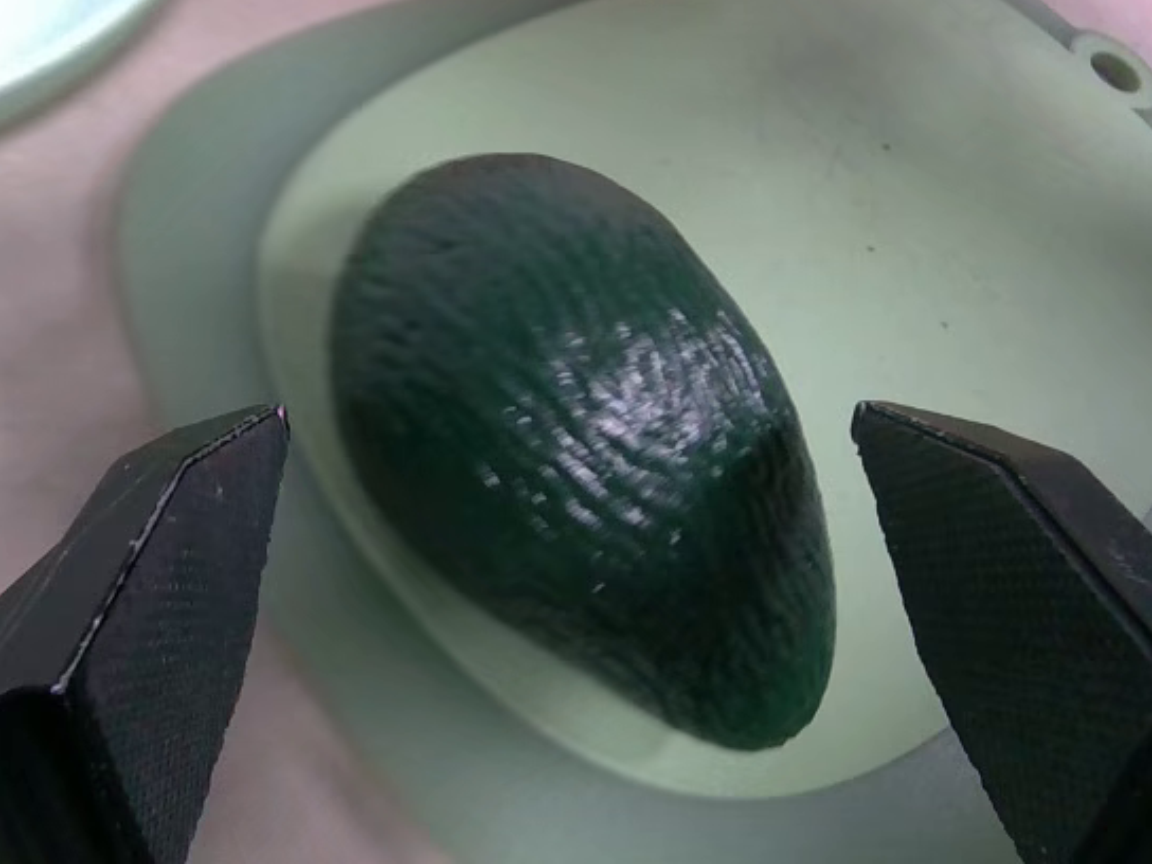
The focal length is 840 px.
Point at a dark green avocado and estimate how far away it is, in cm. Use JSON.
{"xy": [566, 414], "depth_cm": 10.0}
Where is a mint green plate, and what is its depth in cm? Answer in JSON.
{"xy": [924, 121], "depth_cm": 23.7}
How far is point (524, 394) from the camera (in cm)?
10.0
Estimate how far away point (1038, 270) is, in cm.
22.1
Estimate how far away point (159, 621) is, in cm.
6.7
